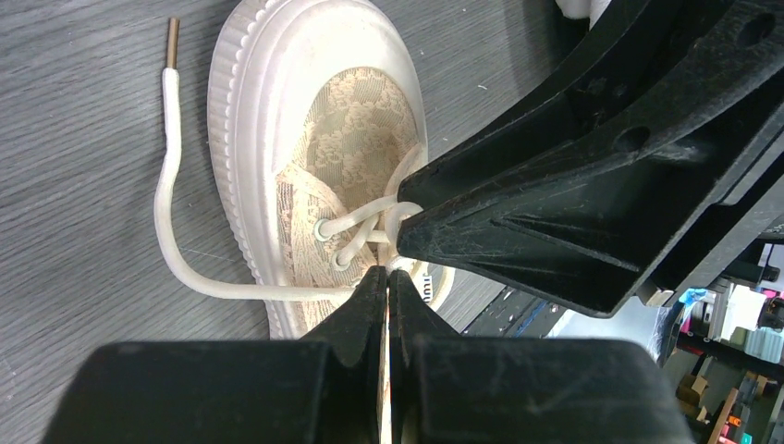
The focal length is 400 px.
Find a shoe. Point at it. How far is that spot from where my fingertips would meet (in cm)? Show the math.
Where the fingertips would meet: at (385, 272), depth ≈ 14.9 cm
Shoe: at (317, 110), depth ≈ 14.4 cm
Ahead = object depth − fingertip depth = 14.4 − 14.9 = -0.5 cm
Right of the fingertips ≈ -2.4 cm
Down from the fingertips ≈ -5.9 cm
Straight-line distance = √(ahead² + right² + down²) = √((-0.5)² + (-2.4)² + (-5.9)²) = 6.4 cm
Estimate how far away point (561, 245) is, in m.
0.135
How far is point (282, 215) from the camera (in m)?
0.148
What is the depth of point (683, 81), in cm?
9.9
